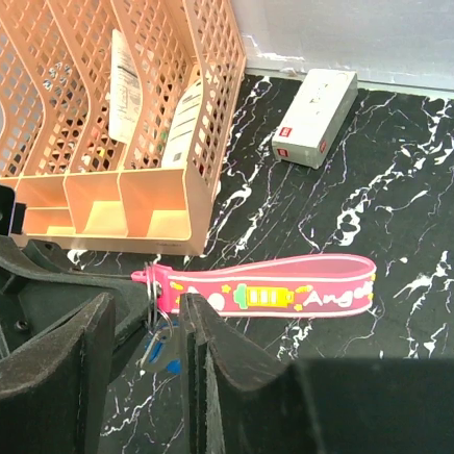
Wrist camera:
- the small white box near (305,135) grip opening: 0.062 metres
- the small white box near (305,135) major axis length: 0.117 metres
